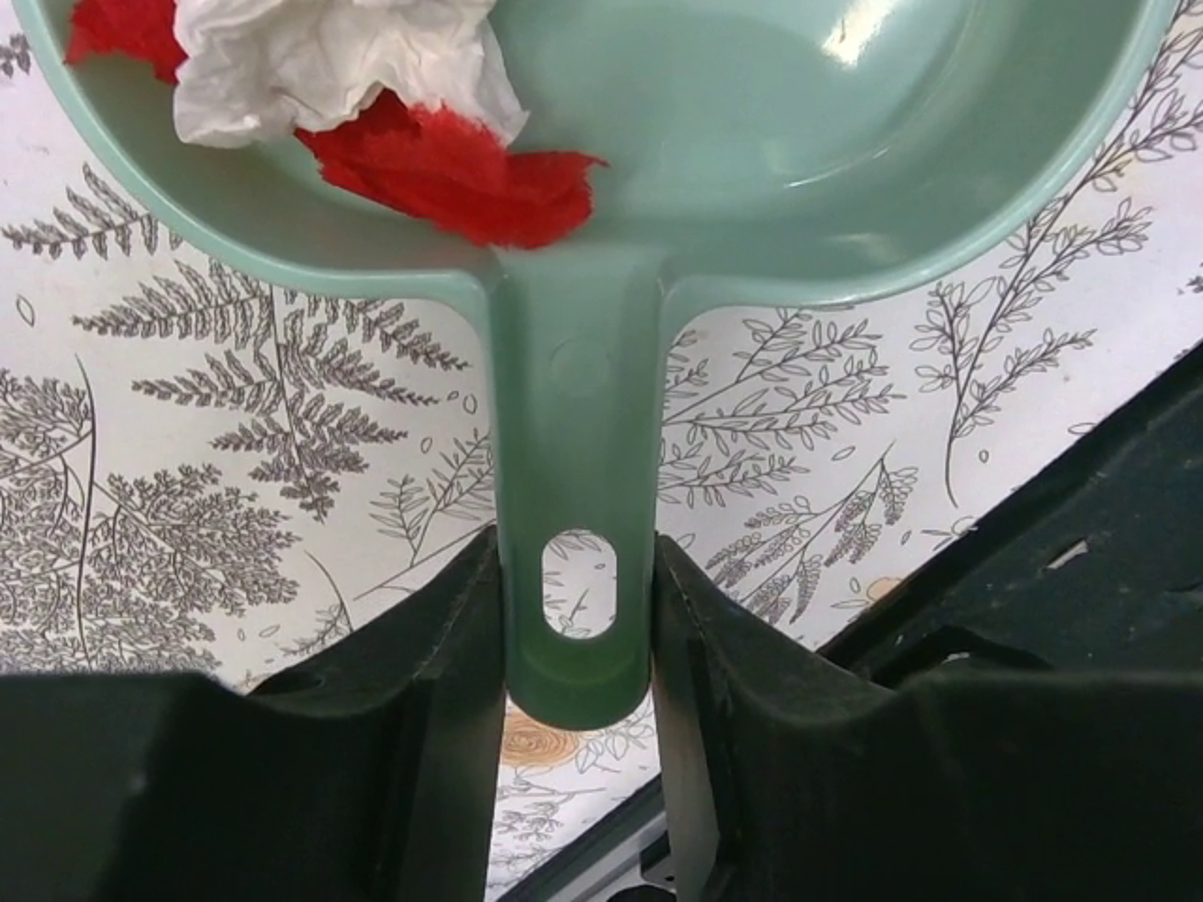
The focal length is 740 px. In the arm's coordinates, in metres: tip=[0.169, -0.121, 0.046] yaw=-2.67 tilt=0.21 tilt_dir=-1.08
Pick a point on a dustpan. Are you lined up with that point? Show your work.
Dustpan: pixel (809, 151)
Where the gripper would land: (580, 546)
Gap right in the picture ≈ 0.039 m
Gap up in the picture ≈ 0.071 m
Picture right, in the arm's axes = (cos(yaw), sin(yaw)) = (cos(-2.67), sin(-2.67)) = (-0.891, -0.454)
Picture up, in the arm's axes = (-sin(yaw), cos(yaw)) = (0.454, -0.891)
Move = gap right × picture right + gap up × picture up = 0.039 × (-0.891, -0.454) + 0.071 × (0.454, -0.891) = (-0.003, -0.081) m
Goal = tip + move = (0.169, -0.121) + (-0.003, -0.081) = (0.166, -0.202) m
Distance to move = √((-0.003)² + (-0.081)²) = 0.081 m
Lined up (within 0.02 m)? 0.081 ≥ 0.02, so no
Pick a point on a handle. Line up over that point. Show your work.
Handle: pixel (574, 311)
Where the gripper would land: (580, 546)
Gap right in the picture ≈ -0.001 m
Gap up in the picture ≈ 0.055 m
Picture right, in the arm's axes = (cos(yaw), sin(yaw)) = (cos(-2.67), sin(-2.67)) = (-0.891, -0.454)
Picture up, in the arm's axes = (-sin(yaw), cos(yaw)) = (0.454, -0.891)
Move = gap right × picture right + gap up × picture up = -0.001 × (-0.891, -0.454) + 0.055 × (0.454, -0.891) = (0.026, -0.049) m
Goal = tip + move = (0.169, -0.121) + (0.026, -0.049) = (0.195, -0.170) m
Distance to move = √(0.026² + (-0.049)²) = 0.055 m
Lined up before the move (within 0.02 m)? 0.055 ≥ 0.02, so no
